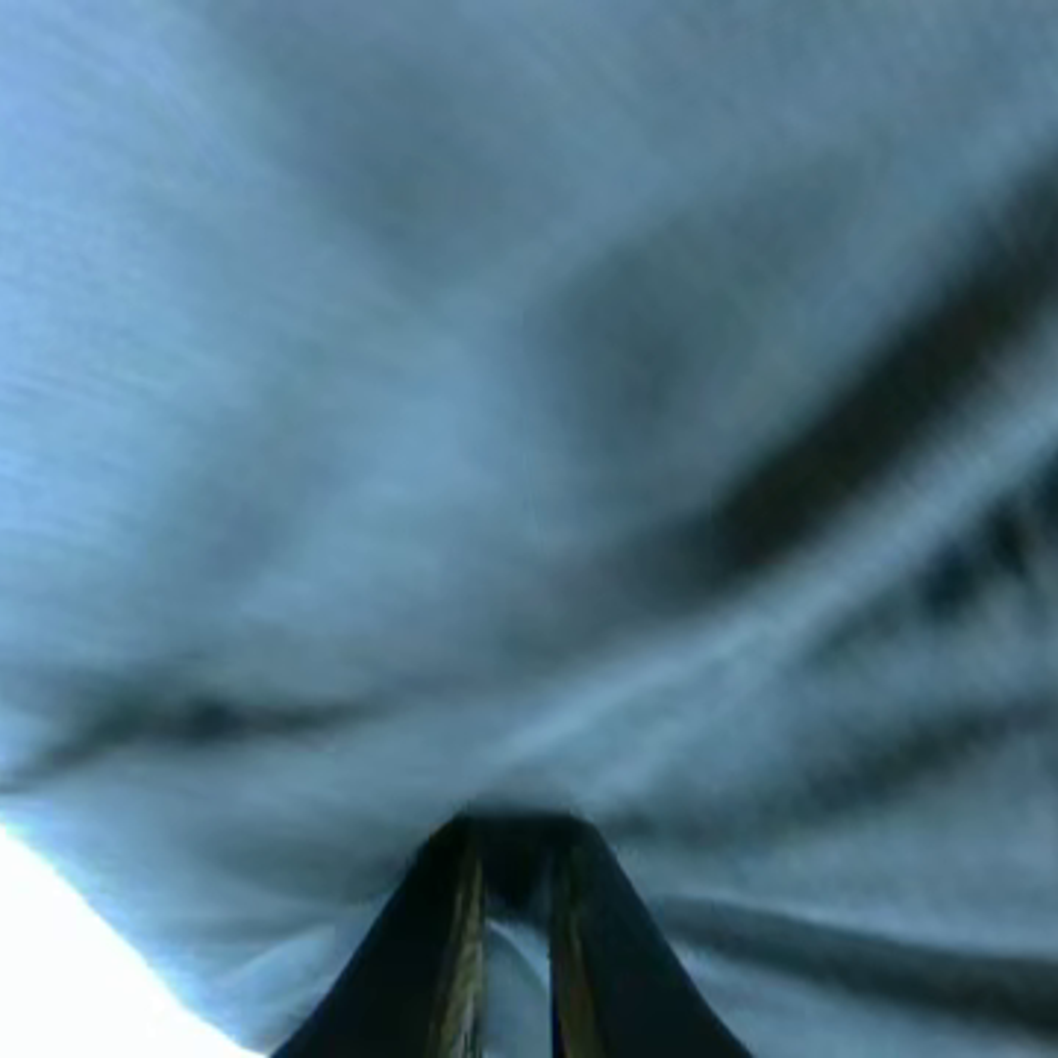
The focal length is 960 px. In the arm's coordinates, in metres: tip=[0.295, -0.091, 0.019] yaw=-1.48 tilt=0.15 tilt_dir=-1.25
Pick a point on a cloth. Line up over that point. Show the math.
Cloth: at (683, 421)
Going straight down, the gripper lands at: (496, 769)
Error right in the picture ≈ 0.021 m
Error up in the picture ≈ 0.039 m
Picture right, in the arm's axes = (cos(yaw), sin(yaw)) = (cos(-1.48), sin(-1.48)) = (0.091, -0.996)
Picture up, in the arm's axes = (-sin(yaw), cos(yaw)) = (0.996, 0.091)
Move = error right × picture right + error up × picture up = 0.021 × (0.091, -0.996) + 0.039 × (0.996, 0.091) = (0.041, -0.017) m
Target = tip + move = (0.295, -0.091) + (0.041, -0.017) = (0.336, -0.108) m
Distance to move = √(0.041² + (-0.017)²) = 0.044 m
Already lined up (within 0.02 m)? 0.044 ≥ 0.02, so no
